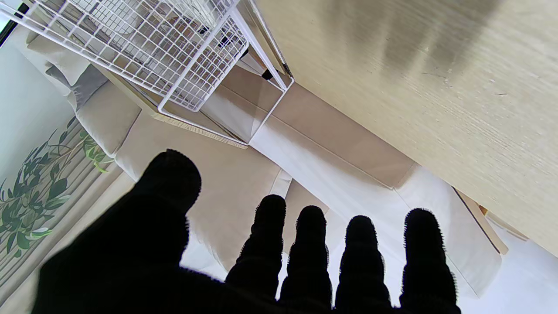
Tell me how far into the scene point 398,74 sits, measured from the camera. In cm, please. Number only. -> 20.1
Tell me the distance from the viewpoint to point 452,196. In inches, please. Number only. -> 17.2
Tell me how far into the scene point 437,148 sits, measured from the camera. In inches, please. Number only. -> 10.6
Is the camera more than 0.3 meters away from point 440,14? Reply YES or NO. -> NO
